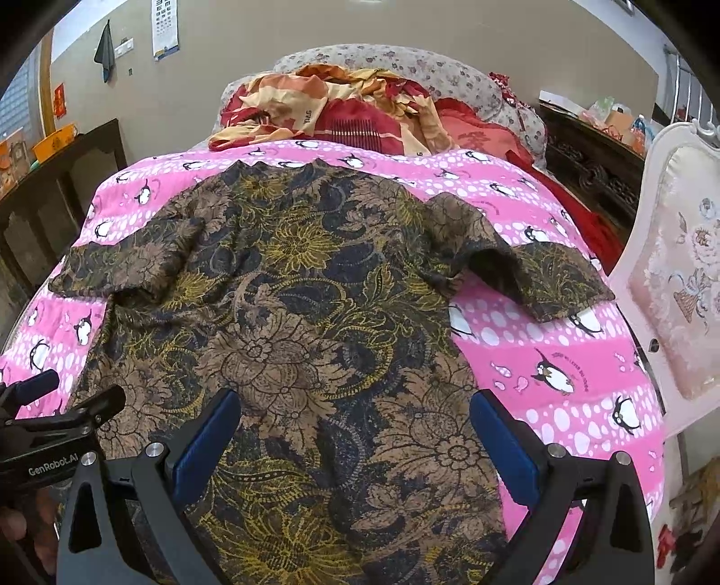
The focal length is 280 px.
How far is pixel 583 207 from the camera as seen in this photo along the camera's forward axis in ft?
1.715

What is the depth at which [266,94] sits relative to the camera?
22.97 inches

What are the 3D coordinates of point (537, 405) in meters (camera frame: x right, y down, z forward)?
(0.170, 0.090, 0.207)

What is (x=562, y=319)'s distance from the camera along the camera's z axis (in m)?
0.265

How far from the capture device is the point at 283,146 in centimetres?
48.2

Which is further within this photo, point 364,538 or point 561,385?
point 561,385

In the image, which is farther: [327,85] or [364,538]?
[327,85]

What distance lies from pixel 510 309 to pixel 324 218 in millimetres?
253

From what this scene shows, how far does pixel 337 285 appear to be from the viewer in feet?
0.969

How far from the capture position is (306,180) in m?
0.359

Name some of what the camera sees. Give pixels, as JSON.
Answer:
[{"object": "grey flowered pillow", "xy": [405, 63]}]

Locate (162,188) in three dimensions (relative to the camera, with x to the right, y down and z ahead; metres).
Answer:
(-0.334, -0.208, 0.359)

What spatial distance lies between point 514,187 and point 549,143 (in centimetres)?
84.5

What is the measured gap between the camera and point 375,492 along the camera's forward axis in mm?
160

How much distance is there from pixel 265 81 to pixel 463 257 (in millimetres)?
804

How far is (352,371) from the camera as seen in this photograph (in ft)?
0.725

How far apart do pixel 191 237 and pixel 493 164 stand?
1.903 feet

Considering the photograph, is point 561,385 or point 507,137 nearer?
point 561,385
